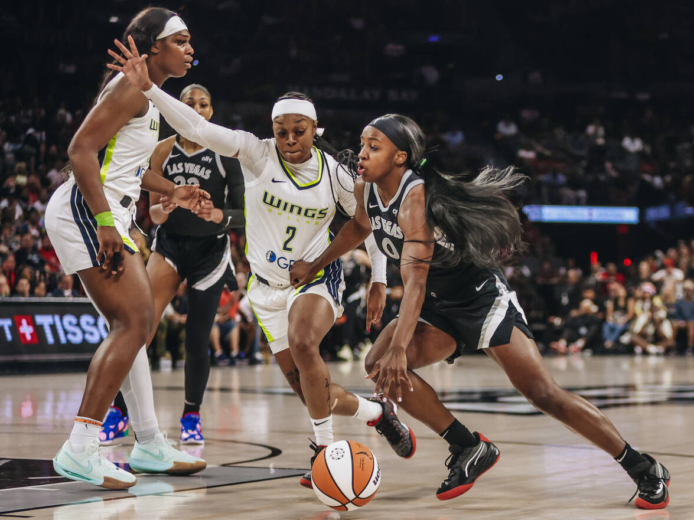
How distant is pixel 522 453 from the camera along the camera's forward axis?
5.51m

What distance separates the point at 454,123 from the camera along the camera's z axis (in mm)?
25728

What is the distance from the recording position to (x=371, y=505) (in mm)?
4062

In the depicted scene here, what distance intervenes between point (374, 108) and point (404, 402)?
21.1 meters

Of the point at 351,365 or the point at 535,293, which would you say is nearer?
the point at 351,365

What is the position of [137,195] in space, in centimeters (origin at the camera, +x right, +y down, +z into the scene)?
(-103, -32, 461)

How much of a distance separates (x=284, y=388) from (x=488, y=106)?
18268 millimetres

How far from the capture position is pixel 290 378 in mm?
4833

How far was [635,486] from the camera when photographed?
4.45m

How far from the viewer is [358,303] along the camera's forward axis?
49.7 ft

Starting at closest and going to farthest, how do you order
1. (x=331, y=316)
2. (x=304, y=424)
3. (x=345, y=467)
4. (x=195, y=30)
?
(x=345, y=467)
(x=331, y=316)
(x=304, y=424)
(x=195, y=30)

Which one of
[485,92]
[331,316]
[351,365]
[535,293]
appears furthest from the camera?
[485,92]

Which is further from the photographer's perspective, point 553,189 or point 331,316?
point 553,189

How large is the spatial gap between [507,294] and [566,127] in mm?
23074

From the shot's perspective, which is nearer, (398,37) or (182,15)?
(182,15)

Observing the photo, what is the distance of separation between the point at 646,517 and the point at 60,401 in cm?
616

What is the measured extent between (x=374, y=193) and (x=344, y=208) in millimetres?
570

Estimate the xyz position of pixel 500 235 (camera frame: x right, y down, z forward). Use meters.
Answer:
(0.69, -0.11, 4.21)

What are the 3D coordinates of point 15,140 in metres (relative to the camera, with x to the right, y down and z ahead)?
(-5.74, -2.06, 16.18)

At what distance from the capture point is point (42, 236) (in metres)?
13.9

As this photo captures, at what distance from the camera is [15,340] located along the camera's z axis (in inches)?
458

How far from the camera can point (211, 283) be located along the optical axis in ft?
19.8

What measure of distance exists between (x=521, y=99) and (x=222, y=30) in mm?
9132
